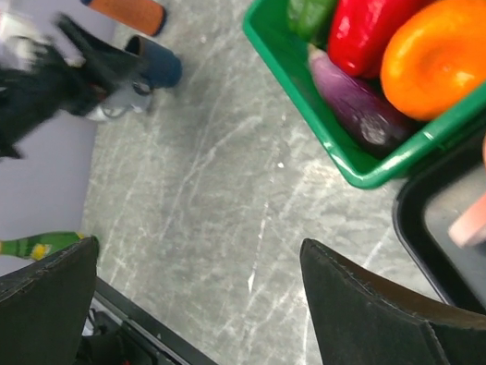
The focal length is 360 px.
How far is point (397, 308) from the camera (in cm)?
7.7
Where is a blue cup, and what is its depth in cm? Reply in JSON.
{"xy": [164, 69], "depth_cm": 55.0}
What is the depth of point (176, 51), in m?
0.59
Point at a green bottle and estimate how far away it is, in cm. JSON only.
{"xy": [36, 248], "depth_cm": 65.2}
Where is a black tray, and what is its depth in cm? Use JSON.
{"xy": [464, 275], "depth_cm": 27.2}
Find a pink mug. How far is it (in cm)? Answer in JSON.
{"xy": [476, 226], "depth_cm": 22.0}
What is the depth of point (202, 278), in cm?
48.9
